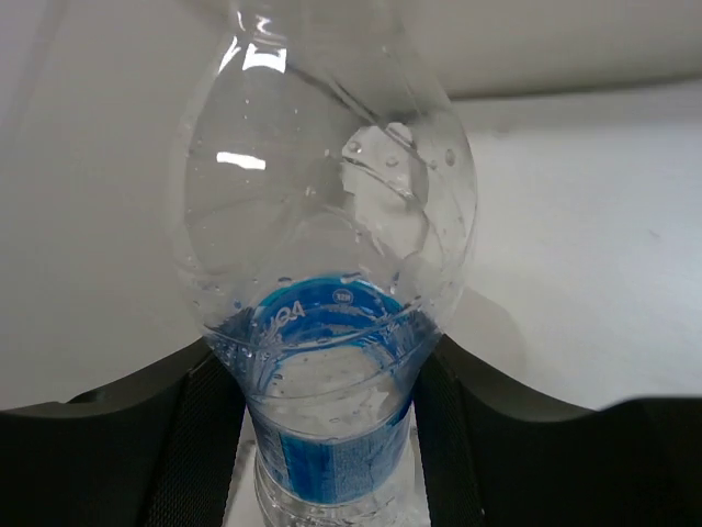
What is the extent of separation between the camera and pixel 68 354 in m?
0.664

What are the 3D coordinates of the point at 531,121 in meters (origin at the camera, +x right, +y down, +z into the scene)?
(0.262, -0.216, 0.620)

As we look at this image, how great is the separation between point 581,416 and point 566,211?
575mm

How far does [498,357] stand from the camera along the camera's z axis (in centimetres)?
55.3

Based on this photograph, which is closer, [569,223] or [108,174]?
[569,223]

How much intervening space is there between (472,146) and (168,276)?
55.3cm

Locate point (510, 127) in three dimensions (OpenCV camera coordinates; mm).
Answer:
(240, -214, 644)

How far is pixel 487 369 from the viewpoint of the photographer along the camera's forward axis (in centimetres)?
9.3

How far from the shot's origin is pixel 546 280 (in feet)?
1.783

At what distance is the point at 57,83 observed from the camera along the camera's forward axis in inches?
23.08

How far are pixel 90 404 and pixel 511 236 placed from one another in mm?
594

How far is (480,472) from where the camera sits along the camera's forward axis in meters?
0.066

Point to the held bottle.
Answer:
(330, 331)

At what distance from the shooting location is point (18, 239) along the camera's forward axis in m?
0.594

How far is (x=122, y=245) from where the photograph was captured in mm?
681

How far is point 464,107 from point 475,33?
0.651 feet

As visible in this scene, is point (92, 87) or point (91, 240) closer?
point (92, 87)

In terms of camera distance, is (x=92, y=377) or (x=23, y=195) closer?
(x=23, y=195)
